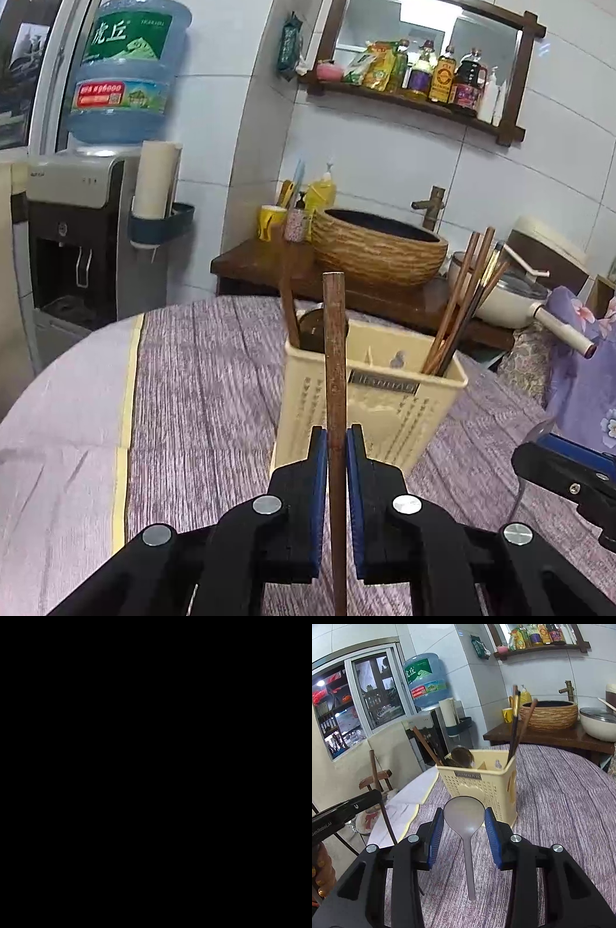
Q1. Quick one: the purple striped cloth at (197, 397) nearer the lens than the cream perforated utensil caddy at (377, 403)?
A1. No

Q2. Pick the nearer of pixel (232, 481) and the woven basin at (377, 246).
A2. Pixel (232, 481)

Q3. How far into the scene is pixel (137, 252), counting from the camera? Round it.
A3. Approximately 31 inches

Q4. For this image, is the camera closer to the brown wooden chopstick at (335, 363) or not, when compared with pixel (205, 234)?
A4. Yes

Q5. Estimate depth: pixel (431, 227). Round it.
A5. Approximately 43 inches

Q6. From this vantage point, how far off is pixel (377, 137)? Round it.
A6. Approximately 44 inches

